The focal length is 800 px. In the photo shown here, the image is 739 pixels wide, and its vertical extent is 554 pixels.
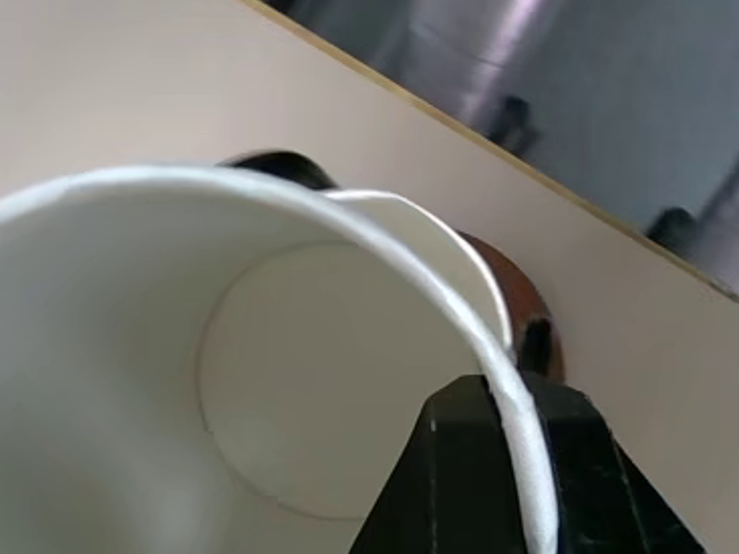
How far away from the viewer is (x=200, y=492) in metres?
0.143

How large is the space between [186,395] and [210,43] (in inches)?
8.16

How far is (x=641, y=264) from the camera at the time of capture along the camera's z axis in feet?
0.910

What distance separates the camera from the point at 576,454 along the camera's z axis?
0.221 feet

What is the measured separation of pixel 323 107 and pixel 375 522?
0.831 feet

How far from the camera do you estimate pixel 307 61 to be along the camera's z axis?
30.8 cm

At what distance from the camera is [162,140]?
31.6 cm

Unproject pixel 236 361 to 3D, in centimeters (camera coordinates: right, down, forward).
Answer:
(-2.4, 1.5, 14.3)

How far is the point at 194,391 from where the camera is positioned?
145 mm

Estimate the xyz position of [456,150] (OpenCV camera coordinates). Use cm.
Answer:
(3.2, -4.6, 29.3)

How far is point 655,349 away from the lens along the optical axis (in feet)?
0.901

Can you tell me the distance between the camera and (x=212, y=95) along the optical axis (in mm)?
314

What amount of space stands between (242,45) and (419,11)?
220 mm

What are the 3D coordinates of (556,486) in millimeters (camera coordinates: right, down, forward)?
(16, 18, 64)

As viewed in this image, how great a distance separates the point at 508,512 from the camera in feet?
0.206

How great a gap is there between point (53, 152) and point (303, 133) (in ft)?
0.333
